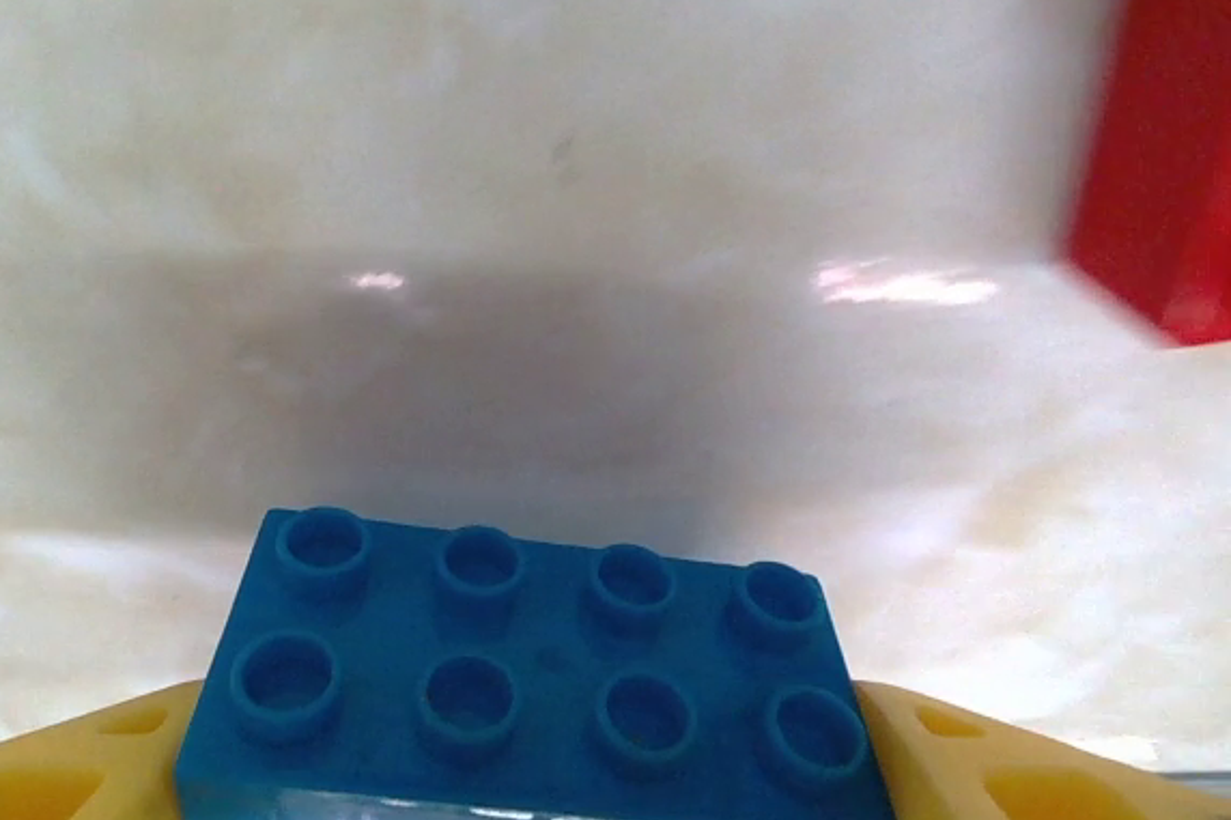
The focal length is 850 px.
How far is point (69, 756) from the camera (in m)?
0.07
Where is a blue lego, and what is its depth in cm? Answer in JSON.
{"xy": [478, 711], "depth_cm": 7.8}
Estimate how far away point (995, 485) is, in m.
0.11
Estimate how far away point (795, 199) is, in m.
0.09
